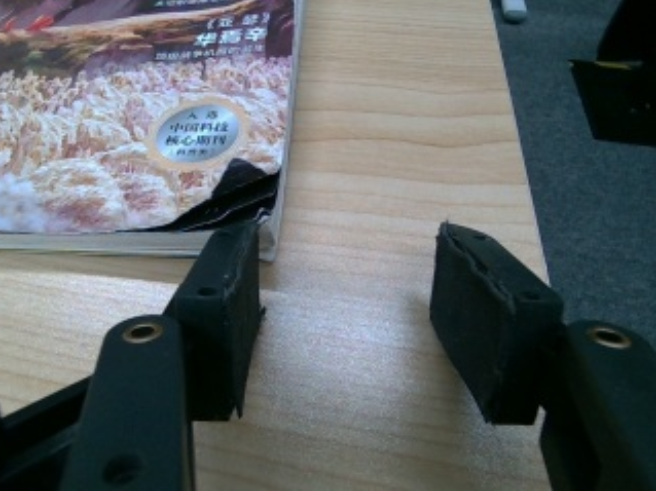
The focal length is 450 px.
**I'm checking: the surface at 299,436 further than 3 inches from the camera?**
Yes.

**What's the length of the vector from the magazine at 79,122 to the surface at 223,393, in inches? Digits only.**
4.1

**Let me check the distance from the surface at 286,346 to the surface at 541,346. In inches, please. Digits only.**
2.3

